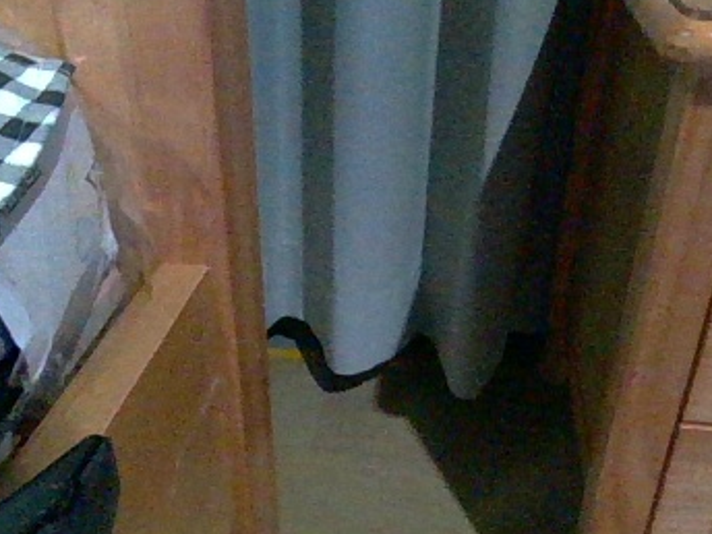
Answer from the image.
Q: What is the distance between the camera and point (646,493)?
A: 51.7 cm
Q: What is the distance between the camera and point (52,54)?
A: 32.4 cm
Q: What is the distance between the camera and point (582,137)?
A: 72.8 cm
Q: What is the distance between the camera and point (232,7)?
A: 36.4 cm
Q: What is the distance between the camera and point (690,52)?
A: 37.3 cm
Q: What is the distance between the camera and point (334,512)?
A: 76.1 cm
